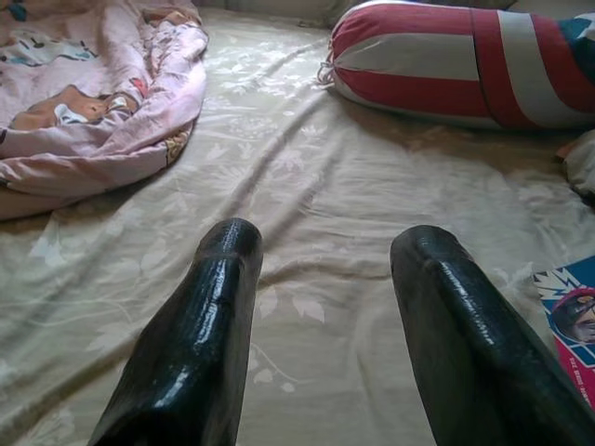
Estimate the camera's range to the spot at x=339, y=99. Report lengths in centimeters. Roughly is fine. 80 centimeters.
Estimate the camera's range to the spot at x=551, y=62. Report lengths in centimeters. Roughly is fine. 64 centimeters.
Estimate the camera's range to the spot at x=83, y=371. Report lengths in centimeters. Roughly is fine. 31 centimeters.
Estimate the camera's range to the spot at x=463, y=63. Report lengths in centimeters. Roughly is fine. 66 centimeters.
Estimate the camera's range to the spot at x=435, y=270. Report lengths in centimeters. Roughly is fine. 8 centimeters.
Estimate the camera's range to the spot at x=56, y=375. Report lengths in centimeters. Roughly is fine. 30 centimeters.
